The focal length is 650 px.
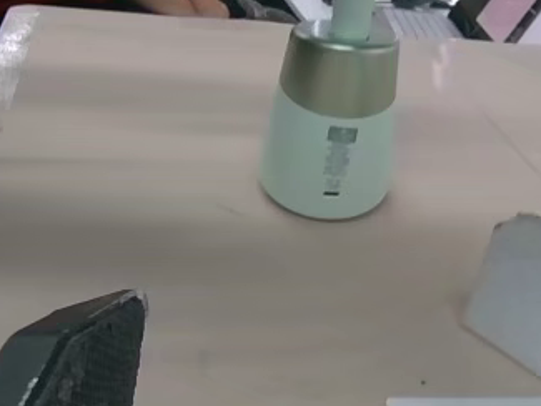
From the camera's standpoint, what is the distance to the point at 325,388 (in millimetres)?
272

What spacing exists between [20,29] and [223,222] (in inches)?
12.17

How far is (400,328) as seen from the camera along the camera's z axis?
308mm

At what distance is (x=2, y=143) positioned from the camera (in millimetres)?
408

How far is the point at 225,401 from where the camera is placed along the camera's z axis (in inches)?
10.31

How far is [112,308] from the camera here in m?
0.09

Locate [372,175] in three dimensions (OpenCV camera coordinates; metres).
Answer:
(0.057, -0.015, 0.370)

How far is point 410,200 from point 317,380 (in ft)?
0.54

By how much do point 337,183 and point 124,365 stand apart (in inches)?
11.07

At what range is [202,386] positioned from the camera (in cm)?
26.7

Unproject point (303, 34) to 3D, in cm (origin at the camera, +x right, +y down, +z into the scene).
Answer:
(1.7, -8.6, 33.8)

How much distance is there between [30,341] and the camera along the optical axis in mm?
77

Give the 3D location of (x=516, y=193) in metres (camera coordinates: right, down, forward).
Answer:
(0.164, -0.006, 0.425)

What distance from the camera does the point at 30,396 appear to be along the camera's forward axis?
68 mm

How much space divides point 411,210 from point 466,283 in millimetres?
68

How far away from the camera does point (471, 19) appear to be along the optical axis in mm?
1056
